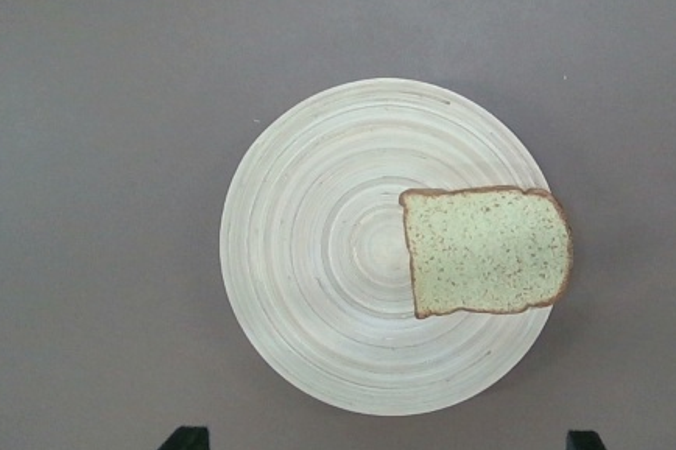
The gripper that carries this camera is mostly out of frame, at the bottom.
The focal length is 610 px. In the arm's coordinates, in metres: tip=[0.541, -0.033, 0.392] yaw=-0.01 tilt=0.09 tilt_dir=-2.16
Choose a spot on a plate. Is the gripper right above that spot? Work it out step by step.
Plate: at (315, 257)
Going straight down, the gripper lands at: (436, 218)
Offset right in the picture ≈ -0.113 m
Offset up in the picture ≈ -0.038 m
Picture right, in the arm's axes = (cos(yaw), sin(yaw)) = (cos(-0.01), sin(-0.01)) = (1.000, -0.010)
Picture up, in the arm's axes = (-sin(yaw), cos(yaw)) = (0.010, 1.000)
Move = offset right × picture right + offset up × picture up = -0.113 × (1.000, -0.010) + (-0.038) × (0.010, 1.000) = (-0.113, -0.037) m
Target = tip + move = (0.541, -0.033) + (-0.113, -0.037) = (0.428, -0.070) m
Length of the move = √((-0.113)² + (-0.037)²) = 0.119 m
Lined up (within 0.02 m)? 0.119 ≥ 0.02, so no
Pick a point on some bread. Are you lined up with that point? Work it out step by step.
Bread: at (491, 246)
Going straight down, the gripper lands at: (436, 218)
Offset right in the picture ≈ 0.046 m
Offset up in the picture ≈ -0.023 m
Picture right, in the arm's axes = (cos(yaw), sin(yaw)) = (cos(-0.01), sin(-0.01)) = (1.000, -0.010)
Picture up, in the arm's axes = (-sin(yaw), cos(yaw)) = (0.010, 1.000)
Move = offset right × picture right + offset up × picture up = 0.046 × (1.000, -0.010) + (-0.023) × (0.010, 1.000) = (0.046, -0.023) m
Target = tip + move = (0.541, -0.033) + (0.046, -0.023) = (0.587, -0.056) m
Length of the move = √(0.046² + (-0.023)²) = 0.051 m
Lined up (within 0.02 m)? 0.051 ≥ 0.02, so no
